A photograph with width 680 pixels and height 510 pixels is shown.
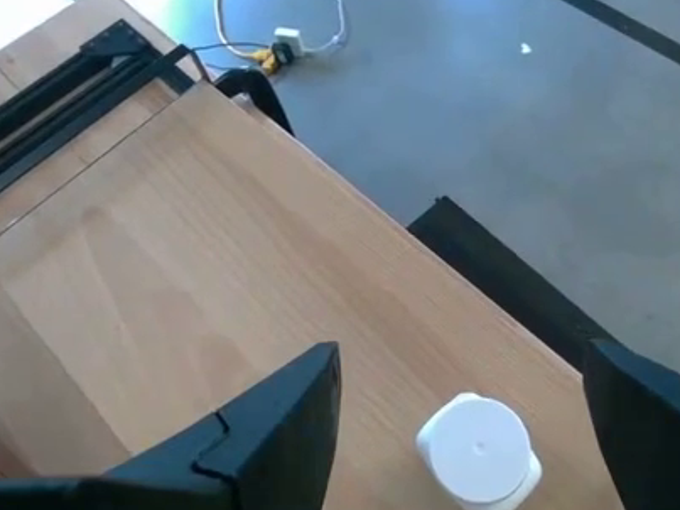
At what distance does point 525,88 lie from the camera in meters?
1.59

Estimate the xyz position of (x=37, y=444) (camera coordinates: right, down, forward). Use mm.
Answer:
(-250, 160, 490)

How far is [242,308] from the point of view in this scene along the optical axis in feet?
1.13

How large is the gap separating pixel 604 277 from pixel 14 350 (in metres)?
1.21

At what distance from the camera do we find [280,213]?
0.37 metres

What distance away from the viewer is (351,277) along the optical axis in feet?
1.10

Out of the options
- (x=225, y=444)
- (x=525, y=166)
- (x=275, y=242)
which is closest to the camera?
(x=225, y=444)

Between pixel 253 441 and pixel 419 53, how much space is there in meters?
1.81

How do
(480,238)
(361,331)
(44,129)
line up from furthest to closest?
(480,238)
(44,129)
(361,331)

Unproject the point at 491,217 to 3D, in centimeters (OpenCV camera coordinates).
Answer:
(40.8, -10.2, 142.5)

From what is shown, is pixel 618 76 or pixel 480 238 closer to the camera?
pixel 480 238

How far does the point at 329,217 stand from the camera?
36.0 centimetres

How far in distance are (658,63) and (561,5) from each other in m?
0.38

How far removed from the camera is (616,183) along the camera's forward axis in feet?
4.58

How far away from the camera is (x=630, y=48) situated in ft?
5.21

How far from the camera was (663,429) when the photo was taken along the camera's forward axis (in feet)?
0.23

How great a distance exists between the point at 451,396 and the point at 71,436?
353 mm

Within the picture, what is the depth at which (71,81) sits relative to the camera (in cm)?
66.8

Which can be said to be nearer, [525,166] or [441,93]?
[525,166]

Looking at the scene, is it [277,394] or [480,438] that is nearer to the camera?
[277,394]

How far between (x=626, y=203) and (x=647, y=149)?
0.19 metres

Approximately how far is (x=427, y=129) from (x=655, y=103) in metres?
0.67

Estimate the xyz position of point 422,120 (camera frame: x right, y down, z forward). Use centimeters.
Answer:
(24.8, -39.7, 161.0)
